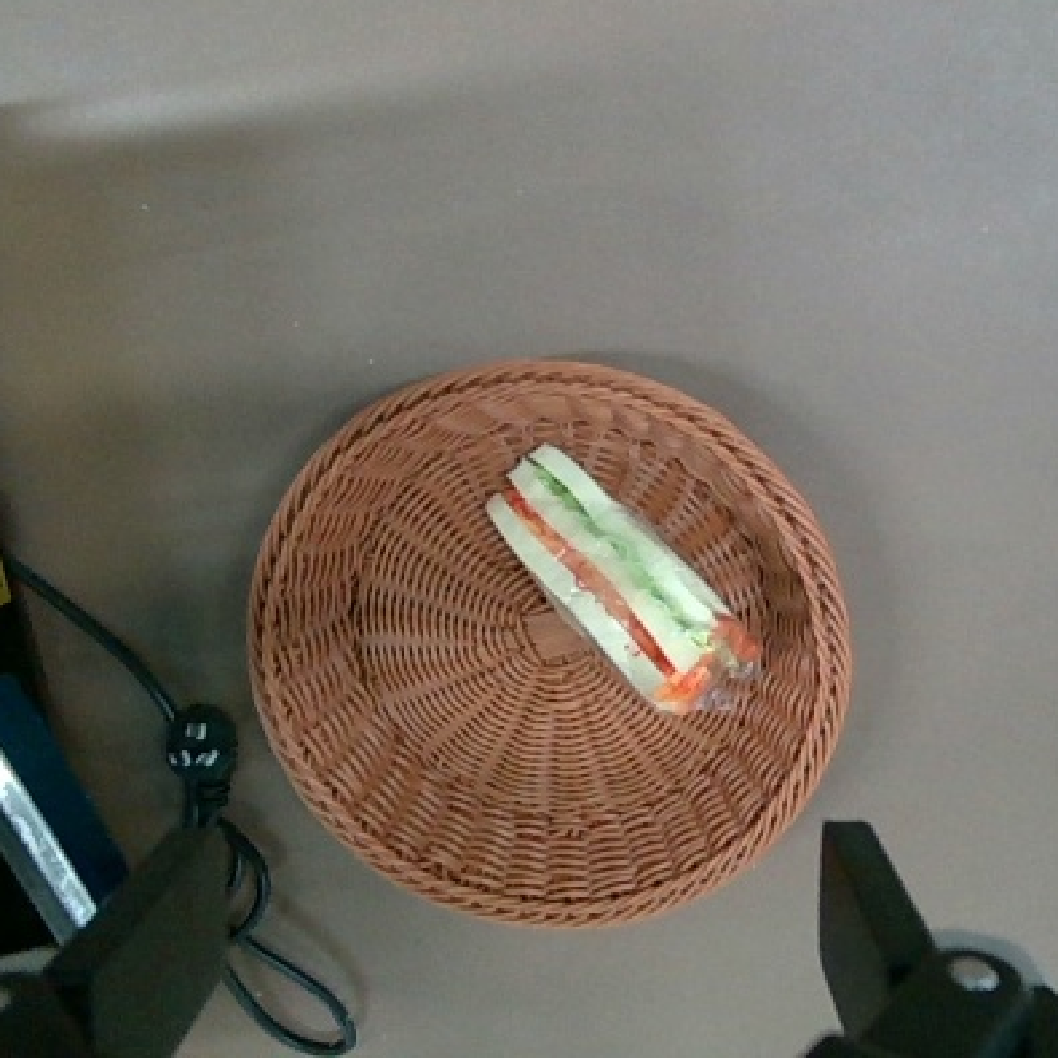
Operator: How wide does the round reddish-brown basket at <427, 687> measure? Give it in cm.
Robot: around 29.5 cm
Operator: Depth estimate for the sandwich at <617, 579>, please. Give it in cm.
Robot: around 45.1 cm
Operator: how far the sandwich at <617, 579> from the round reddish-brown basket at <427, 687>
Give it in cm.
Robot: around 16.5 cm
